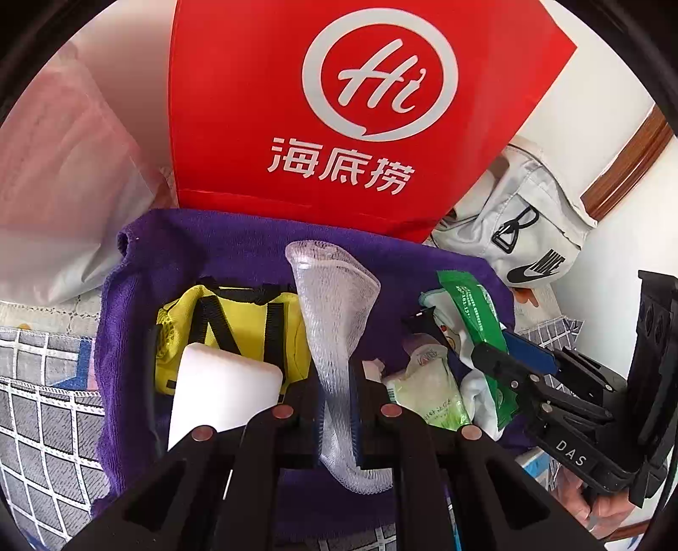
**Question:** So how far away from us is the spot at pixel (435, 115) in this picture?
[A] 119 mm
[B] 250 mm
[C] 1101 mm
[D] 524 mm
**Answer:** A

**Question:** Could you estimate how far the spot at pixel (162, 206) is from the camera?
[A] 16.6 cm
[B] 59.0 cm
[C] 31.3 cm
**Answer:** A

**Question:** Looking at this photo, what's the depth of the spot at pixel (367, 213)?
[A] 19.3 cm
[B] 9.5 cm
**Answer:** A

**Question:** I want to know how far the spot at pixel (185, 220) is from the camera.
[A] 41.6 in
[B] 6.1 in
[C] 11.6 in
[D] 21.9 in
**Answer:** B

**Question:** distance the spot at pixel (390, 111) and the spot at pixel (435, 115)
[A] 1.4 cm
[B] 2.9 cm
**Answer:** B

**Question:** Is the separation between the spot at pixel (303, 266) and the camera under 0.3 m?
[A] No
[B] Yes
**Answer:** B

